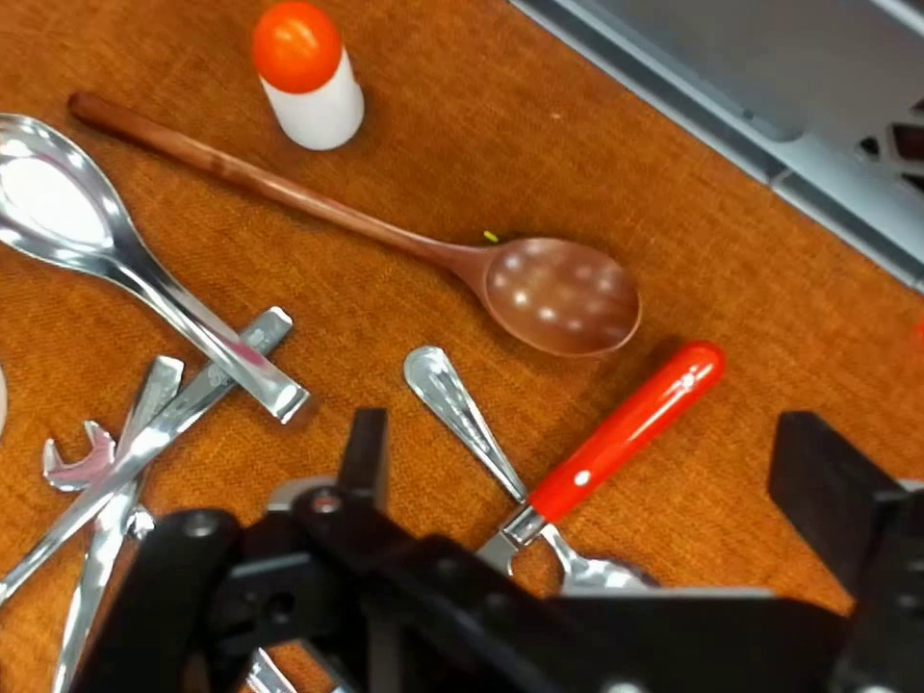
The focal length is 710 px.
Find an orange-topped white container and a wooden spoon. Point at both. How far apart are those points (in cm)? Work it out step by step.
Orange-topped white container: pixel (301, 61), depth ≈ 21.7 cm
Wooden spoon: pixel (553, 290), depth ≈ 25.2 cm
Difference in the image plane ≈ 10.6 cm
Depth difference = 25.2 − 21.7 = 3.5 cm
Straight-line distance = √(difference in the image plane² + depth difference²) = √(10.6² + 3.5²) = 11.2 cm
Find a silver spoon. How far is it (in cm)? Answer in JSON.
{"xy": [36, 193], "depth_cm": 25.1}
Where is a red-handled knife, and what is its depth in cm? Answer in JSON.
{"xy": [681, 381], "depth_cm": 24.1}
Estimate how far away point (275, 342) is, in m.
0.259
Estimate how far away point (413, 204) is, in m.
0.268
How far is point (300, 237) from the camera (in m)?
0.267
